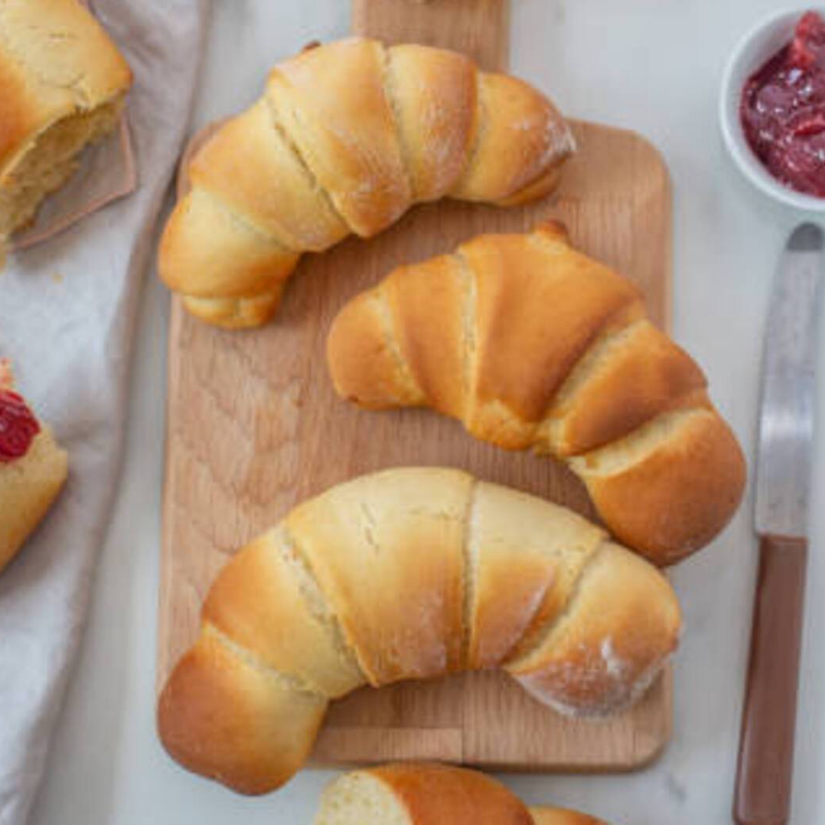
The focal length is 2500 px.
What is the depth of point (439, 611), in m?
0.835
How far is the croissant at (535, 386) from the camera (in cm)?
84.2
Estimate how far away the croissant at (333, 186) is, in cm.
85.1
